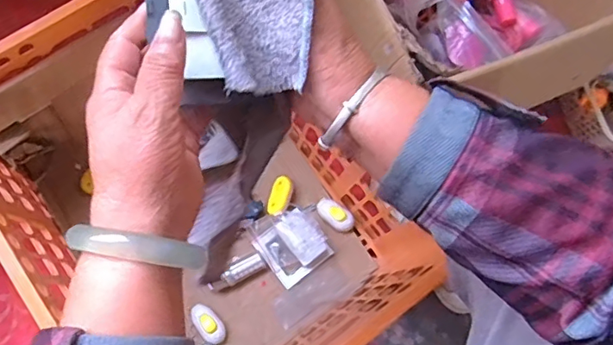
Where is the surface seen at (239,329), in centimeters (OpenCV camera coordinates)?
(-9.7, 22.2, 74.2)

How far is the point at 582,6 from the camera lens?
735mm

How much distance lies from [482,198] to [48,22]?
1.619 ft

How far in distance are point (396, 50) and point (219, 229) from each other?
304mm

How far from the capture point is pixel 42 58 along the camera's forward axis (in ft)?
1.872

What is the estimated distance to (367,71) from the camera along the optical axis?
0.314 metres

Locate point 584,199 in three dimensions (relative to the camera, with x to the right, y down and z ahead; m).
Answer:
(0.148, 0.014, 0.301)

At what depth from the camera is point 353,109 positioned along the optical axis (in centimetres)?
30.6

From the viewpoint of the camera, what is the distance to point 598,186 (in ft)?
1.002

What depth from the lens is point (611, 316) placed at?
30.0 cm

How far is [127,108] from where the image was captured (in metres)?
0.258

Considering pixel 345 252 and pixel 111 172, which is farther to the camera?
pixel 345 252

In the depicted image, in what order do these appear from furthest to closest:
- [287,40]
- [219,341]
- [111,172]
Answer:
[219,341] → [287,40] → [111,172]

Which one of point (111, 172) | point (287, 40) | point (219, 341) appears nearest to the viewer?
point (111, 172)

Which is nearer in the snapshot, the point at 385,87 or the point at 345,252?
the point at 385,87

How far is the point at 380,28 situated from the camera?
0.585 metres

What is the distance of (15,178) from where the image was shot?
63.3 centimetres

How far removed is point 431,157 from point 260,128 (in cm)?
11.6

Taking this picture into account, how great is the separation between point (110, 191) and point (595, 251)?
0.841 feet

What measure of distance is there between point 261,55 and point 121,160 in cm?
10.6

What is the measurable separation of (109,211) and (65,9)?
41.5cm

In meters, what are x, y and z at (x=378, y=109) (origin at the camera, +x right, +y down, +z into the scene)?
(0.041, -0.036, 0.308)

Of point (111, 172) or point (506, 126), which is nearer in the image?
point (111, 172)
